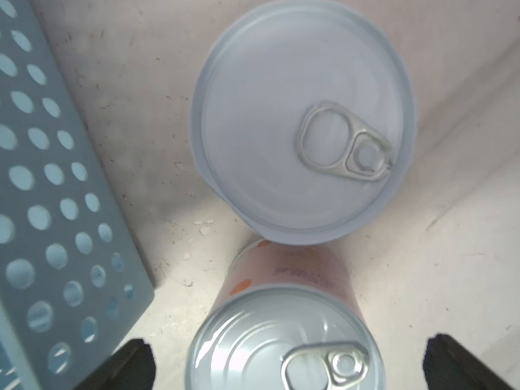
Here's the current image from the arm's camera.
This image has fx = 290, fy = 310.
In the photo, the light blue basket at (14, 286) is found to the left of the gripper.
According to the wrist camera, the light blue basket sits relative to the claw's center line at 2.2 cm up.
